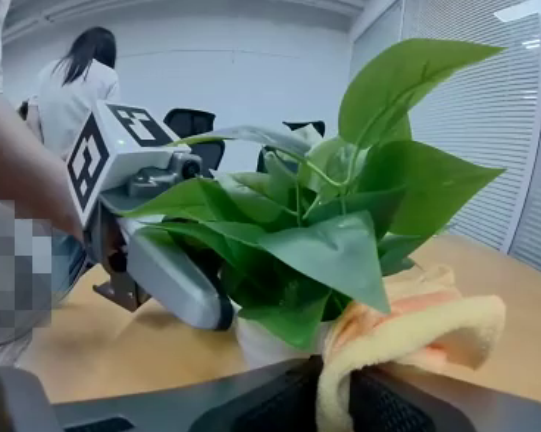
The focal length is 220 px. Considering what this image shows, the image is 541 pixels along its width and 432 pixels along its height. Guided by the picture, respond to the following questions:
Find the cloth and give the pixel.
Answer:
(450, 319)

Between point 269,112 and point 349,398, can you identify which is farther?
point 269,112

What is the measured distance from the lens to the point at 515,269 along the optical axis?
0.319 meters

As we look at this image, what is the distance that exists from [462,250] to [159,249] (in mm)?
657

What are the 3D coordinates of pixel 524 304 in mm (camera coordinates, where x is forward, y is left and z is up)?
(195, -413, -140)

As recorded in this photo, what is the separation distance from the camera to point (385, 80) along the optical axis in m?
0.104

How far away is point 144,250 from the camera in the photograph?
0.399ft

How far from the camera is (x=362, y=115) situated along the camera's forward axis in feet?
0.375

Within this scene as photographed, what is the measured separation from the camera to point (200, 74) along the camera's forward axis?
8.317ft

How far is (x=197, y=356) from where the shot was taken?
18.7cm

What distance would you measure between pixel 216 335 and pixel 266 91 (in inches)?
111.08

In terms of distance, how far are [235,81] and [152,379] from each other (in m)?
2.950

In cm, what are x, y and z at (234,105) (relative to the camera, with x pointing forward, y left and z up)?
(260.3, 46.0, 129.2)

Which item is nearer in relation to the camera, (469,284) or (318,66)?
(469,284)

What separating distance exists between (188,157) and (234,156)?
267.5 cm

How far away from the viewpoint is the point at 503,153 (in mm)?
536

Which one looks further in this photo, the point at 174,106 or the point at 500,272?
the point at 174,106

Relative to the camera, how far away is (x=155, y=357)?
0.182 metres
